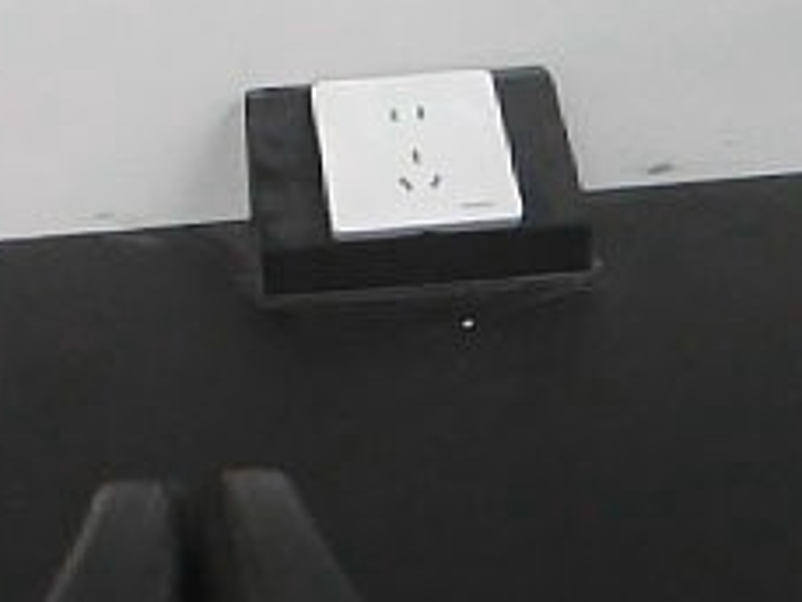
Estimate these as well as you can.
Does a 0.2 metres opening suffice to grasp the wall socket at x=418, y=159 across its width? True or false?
True
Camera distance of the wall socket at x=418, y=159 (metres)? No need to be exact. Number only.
0.78
